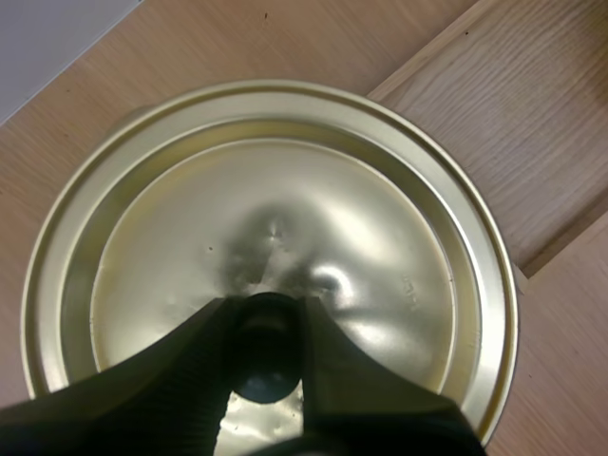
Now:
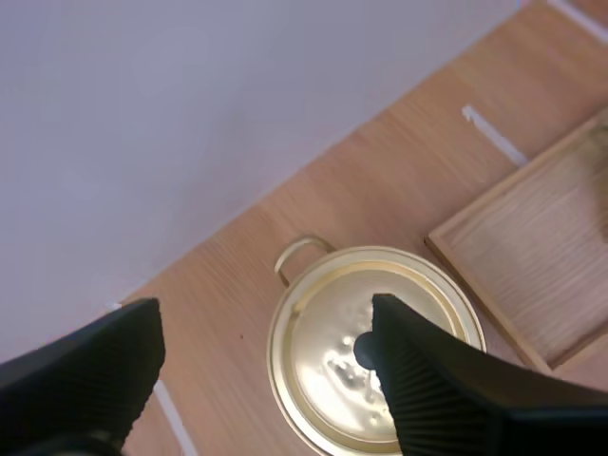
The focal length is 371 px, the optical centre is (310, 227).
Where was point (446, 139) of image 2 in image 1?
out of view
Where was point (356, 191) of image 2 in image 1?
[243, 35]
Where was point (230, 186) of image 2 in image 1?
out of view
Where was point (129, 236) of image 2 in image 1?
out of view
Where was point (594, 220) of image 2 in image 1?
[585, 67]
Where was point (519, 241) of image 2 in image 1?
[487, 104]
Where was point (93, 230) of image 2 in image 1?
out of view
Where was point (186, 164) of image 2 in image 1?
out of view
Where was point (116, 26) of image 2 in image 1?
out of view
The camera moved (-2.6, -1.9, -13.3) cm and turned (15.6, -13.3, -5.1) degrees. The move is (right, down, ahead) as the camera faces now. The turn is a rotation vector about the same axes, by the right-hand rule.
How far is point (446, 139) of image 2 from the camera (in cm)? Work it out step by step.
In image 1: out of view, so can't triangulate
Depth by eye ≈ 40.2 cm
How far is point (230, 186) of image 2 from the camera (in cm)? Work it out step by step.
In image 1: out of view, so can't triangulate
Depth by eye ≈ 36.8 cm
